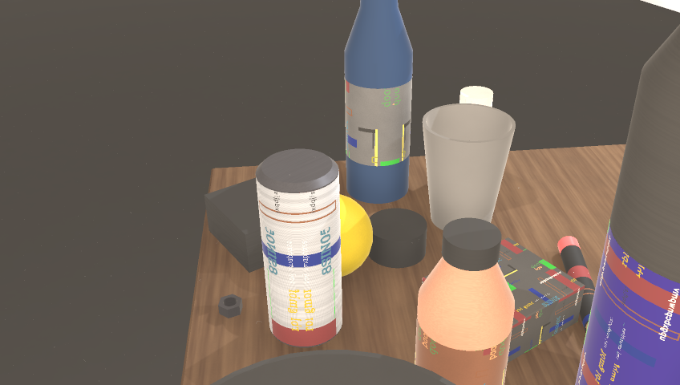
Query: Quick one: depth of the cup @ [463, 163]?
Result: 22 inches
Query: Under 41 inches from the camera, the nut @ [230, 305]? (Y/N)
Result: Y
Query: How far into the scene is the bottle @ [466, 308], counting from the camera?
Result: 14 inches
Query: Find the distance between point [132, 94] and the camera.
Result: 120 inches
